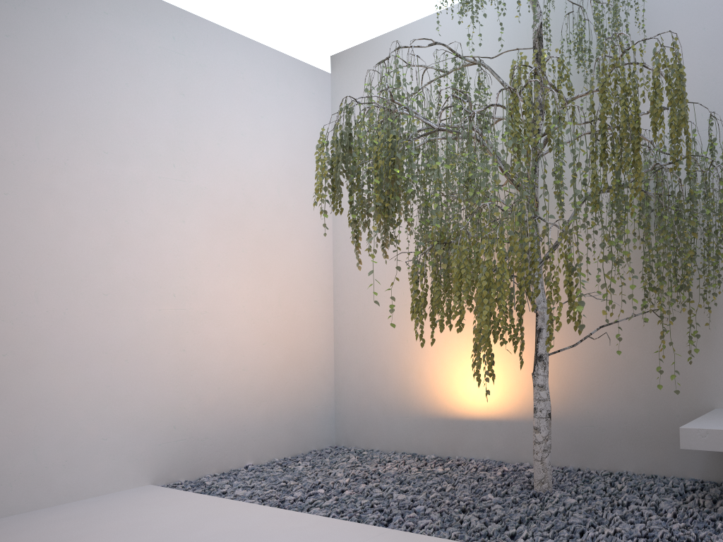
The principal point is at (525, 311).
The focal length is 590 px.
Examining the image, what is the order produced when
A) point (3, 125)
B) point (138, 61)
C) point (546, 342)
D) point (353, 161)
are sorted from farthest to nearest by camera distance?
point (138, 61)
point (3, 125)
point (353, 161)
point (546, 342)

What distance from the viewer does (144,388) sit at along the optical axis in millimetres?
3789

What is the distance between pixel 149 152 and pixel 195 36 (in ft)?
3.12

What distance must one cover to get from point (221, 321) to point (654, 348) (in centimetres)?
303

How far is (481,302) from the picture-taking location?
2.28m

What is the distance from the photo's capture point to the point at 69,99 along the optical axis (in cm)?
350

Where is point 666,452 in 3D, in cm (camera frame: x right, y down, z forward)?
(84, 84, 355)

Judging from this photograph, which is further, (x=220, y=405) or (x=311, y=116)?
(x=311, y=116)

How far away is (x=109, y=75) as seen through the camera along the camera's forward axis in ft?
12.1

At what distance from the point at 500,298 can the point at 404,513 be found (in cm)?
140

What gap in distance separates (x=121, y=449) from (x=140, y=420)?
0.20 meters

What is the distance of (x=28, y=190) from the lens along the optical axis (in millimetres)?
3317

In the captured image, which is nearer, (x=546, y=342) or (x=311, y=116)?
(x=546, y=342)

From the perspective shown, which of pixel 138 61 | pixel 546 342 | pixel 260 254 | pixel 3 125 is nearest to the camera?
pixel 546 342

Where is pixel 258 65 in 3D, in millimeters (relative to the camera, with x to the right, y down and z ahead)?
(-2118, -1897, 4580)

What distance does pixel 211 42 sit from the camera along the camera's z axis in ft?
14.0

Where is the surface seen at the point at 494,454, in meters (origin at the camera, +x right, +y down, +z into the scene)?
(-0.22, 1.02, 4.20)

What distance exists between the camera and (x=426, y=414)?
4536 millimetres

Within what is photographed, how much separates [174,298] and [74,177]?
2.96ft

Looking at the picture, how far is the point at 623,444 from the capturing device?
369 centimetres

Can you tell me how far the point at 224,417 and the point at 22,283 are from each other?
1.47 m

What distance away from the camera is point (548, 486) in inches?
131

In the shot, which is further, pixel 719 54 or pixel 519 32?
pixel 519 32
